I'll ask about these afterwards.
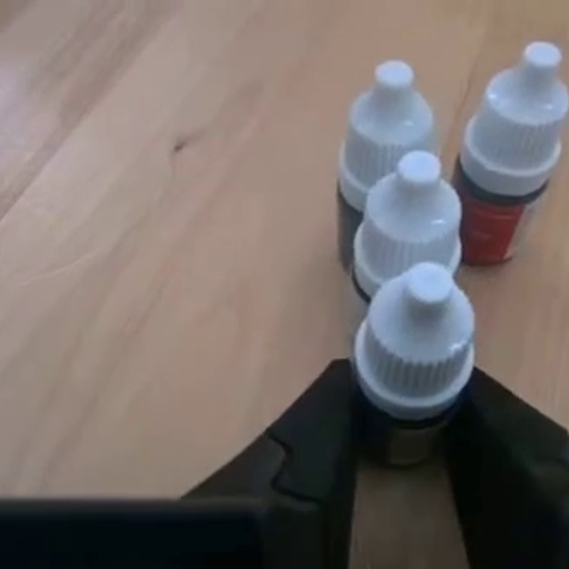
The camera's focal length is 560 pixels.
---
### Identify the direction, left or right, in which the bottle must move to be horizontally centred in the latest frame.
left

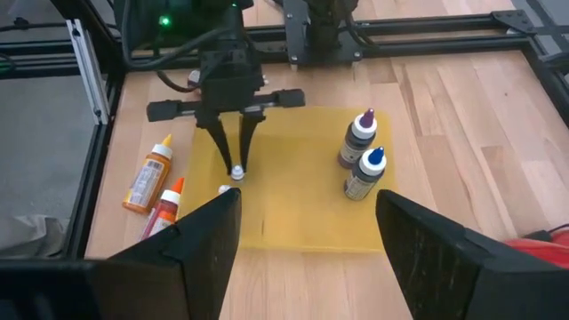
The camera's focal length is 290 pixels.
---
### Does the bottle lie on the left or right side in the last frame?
left

